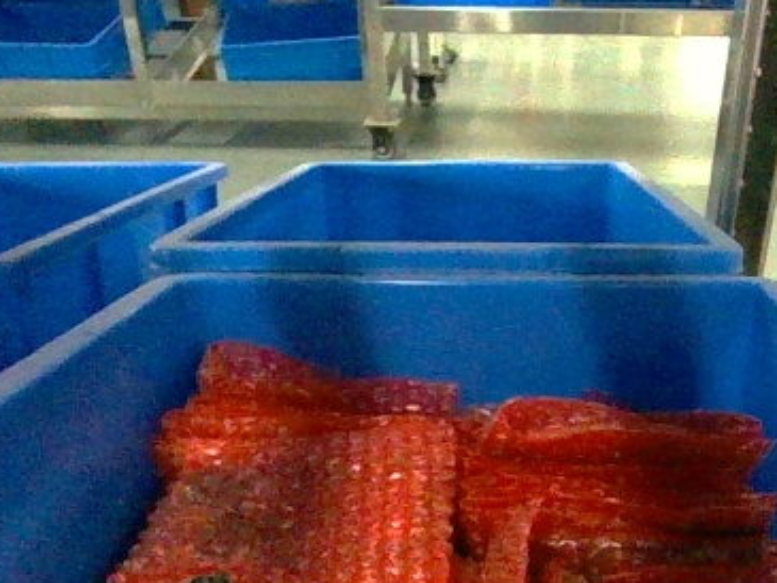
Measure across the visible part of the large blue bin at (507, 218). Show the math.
Actual size ≈ 35.0 cm
Endpoints: (205, 218), (701, 218)
Size in pixels = 701 − 205 = 496 px
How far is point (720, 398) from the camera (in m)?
0.49
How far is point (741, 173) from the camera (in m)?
0.74
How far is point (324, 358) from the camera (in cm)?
48.9
